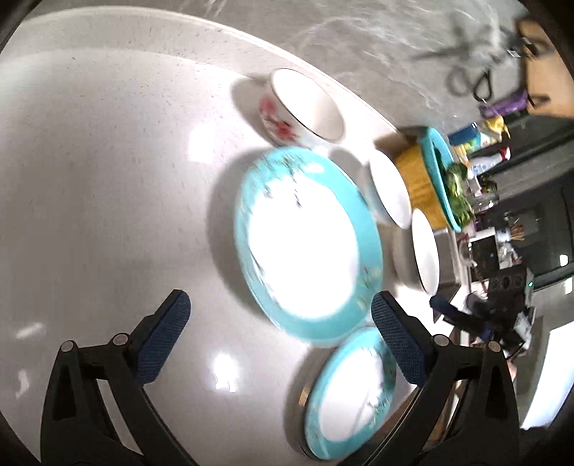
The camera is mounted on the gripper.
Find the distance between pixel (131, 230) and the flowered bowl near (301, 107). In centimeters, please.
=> ~30.8cm.
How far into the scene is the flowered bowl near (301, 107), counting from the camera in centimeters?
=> ~32.3cm.
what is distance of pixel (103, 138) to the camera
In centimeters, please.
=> ~14.1cm.
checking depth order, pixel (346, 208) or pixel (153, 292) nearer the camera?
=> Pixel (153, 292).
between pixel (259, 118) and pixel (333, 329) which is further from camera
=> Pixel (259, 118).
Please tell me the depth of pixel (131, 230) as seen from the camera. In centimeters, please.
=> ~14.7cm.
